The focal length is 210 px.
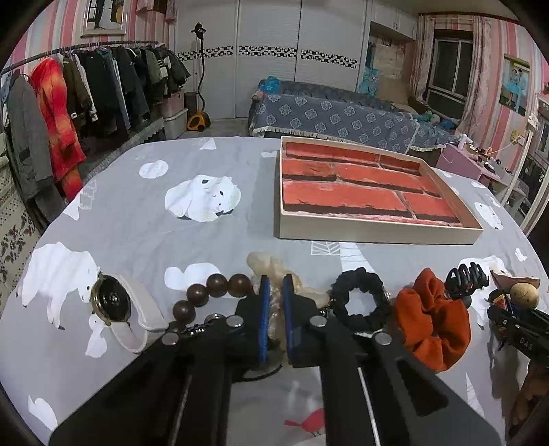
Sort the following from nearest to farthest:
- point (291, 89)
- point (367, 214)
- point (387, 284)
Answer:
point (387, 284)
point (367, 214)
point (291, 89)

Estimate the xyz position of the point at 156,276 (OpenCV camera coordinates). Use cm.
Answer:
(-11.5, 5.0, 17.8)

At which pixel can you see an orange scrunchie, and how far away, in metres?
[432, 326], 0.122 metres

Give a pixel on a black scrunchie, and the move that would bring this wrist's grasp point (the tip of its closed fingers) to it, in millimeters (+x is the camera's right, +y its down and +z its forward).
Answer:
(360, 302), offset (79, 36, 43)

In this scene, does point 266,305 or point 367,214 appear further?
point 367,214

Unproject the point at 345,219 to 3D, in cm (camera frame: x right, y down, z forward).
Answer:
(7.2, -0.6, 20.7)

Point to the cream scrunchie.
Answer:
(271, 271)

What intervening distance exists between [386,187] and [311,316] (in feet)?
1.04

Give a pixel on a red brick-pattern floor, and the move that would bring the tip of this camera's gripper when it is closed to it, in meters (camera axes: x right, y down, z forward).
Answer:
(349, 197), offset (0.109, -0.075, 0.164)

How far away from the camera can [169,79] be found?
1.63 meters

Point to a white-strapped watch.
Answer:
(120,305)

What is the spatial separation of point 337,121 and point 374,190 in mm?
1258

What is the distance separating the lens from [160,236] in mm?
217

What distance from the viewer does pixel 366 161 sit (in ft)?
1.31

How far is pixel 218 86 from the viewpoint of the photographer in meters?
2.73

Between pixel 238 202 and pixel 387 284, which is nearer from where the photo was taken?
pixel 387 284

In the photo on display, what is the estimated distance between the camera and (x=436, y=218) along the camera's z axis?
27.6cm

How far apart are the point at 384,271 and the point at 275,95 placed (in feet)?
4.50

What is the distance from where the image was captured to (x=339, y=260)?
21.1cm

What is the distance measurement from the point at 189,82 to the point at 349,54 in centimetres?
254.4

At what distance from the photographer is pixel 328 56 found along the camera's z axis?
2408 millimetres

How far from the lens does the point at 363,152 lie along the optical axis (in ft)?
1.29
